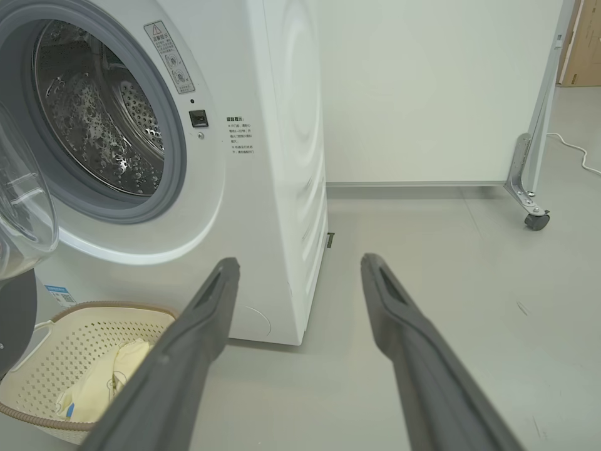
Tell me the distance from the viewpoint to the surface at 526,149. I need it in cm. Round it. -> Depth: 94 centimetres.
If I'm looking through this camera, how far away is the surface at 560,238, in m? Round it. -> Roughly 0.84 metres from the viewpoint.
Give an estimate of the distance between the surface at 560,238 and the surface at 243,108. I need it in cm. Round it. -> Close to 93 centimetres.
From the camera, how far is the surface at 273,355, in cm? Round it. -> I'd say 62 centimetres.
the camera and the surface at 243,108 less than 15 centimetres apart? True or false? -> false
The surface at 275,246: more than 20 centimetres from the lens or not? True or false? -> true
